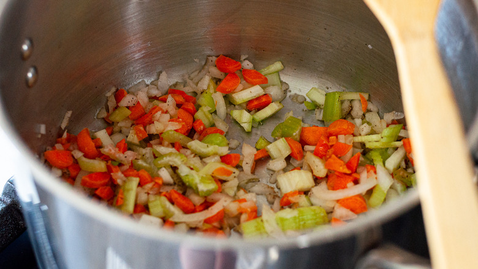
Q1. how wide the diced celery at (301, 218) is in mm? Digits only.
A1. 11

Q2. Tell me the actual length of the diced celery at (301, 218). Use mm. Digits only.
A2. 26

